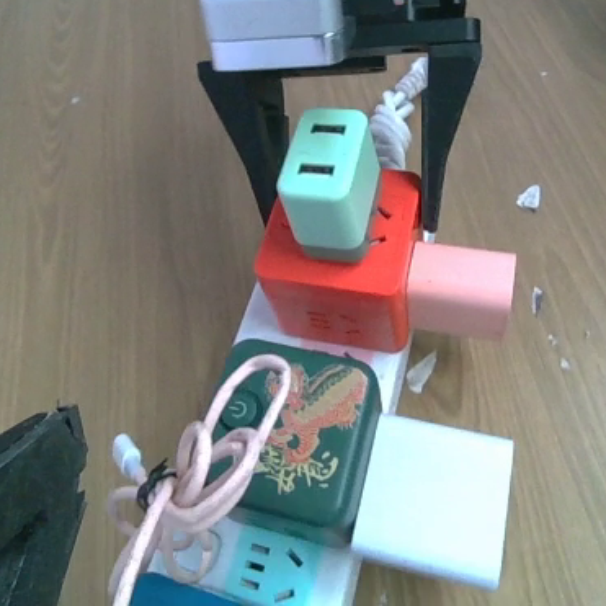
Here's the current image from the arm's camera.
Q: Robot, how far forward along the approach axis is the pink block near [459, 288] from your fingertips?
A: The pink block near [459, 288]: 14.6 centimetres.
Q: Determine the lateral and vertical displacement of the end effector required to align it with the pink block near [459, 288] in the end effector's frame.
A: It's 4.1 centimetres to the right and 6.1 centimetres down.
